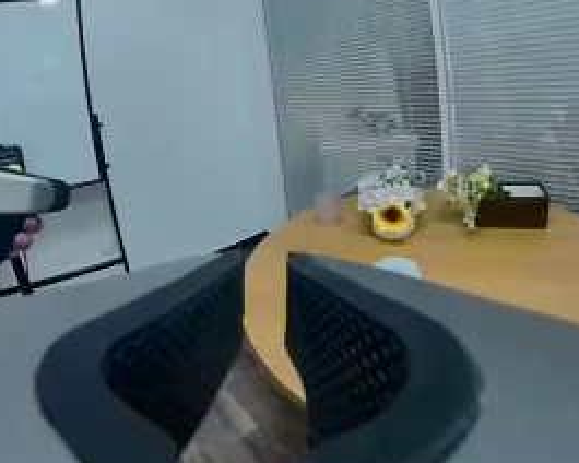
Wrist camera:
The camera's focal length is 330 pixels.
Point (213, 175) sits 2.12 m from the camera.
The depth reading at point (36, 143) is 1.25 m.
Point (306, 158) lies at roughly 1.98 m from the camera.
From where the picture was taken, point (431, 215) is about 1.09 m away.
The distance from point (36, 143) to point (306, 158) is 1.47 m.
